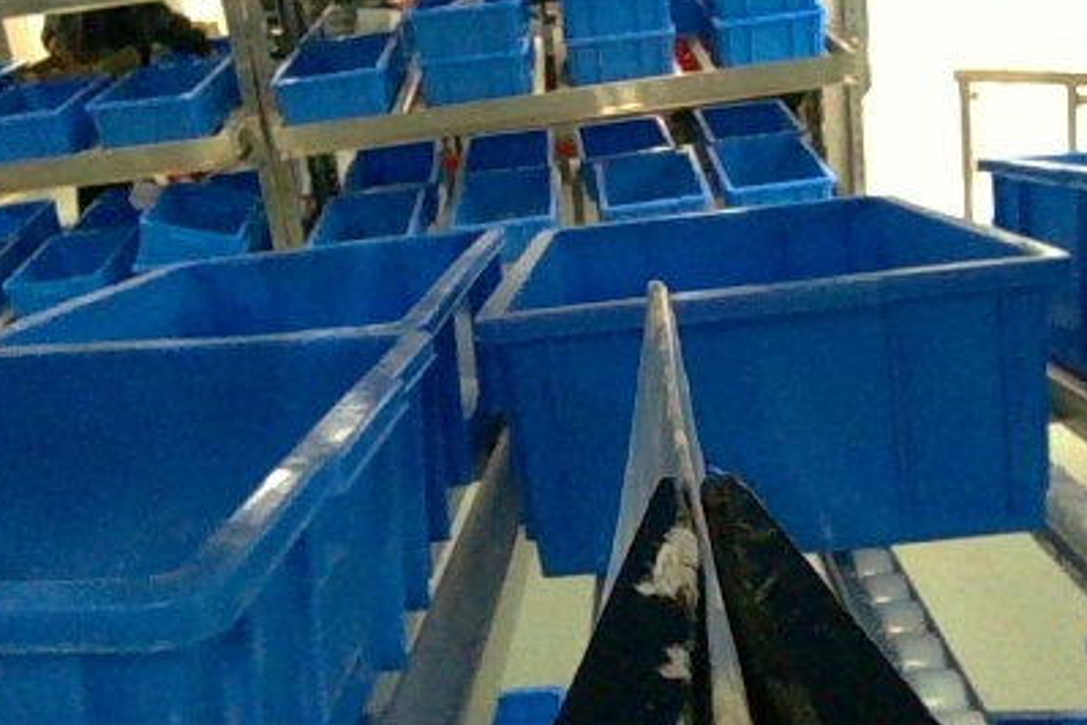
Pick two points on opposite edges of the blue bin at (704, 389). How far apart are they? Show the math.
Actual span ≈ 33.4 cm
Edges: (505, 411), (1047, 352)
Span in the image = √((1047 − 505)² + (411 − 352)²) = 545 px
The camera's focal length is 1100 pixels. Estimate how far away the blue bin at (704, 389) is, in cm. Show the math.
Depth = focal length × actual span ÷ span in the image = 1100 × 33.4 ÷ 545 = 67.4 cm
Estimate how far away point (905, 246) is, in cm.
94.7
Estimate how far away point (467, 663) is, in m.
0.557
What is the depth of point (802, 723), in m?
0.070
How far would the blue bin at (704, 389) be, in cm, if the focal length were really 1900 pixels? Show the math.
Depth = focal length × actual span ÷ span in the image = 1900 × 33.4 ÷ 545 = 116.4 cm
